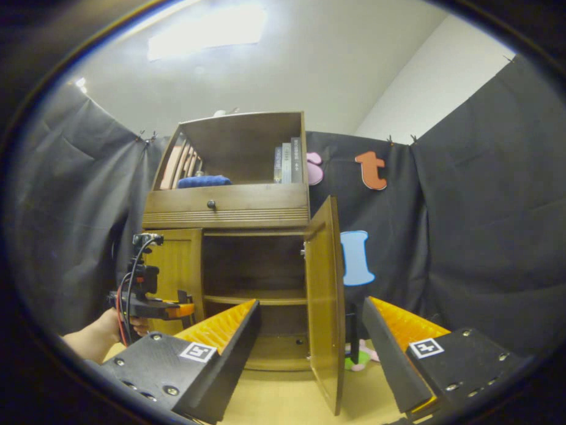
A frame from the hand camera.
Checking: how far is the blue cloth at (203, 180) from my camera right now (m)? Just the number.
0.602
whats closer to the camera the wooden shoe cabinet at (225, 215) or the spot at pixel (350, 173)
wooden shoe cabinet at (225, 215)
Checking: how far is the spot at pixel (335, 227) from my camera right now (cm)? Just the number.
26.6
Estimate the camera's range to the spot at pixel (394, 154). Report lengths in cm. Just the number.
107.8
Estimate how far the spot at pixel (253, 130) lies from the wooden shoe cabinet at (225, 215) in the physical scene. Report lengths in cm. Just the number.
50.9
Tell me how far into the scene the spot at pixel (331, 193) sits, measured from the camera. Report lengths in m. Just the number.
0.992
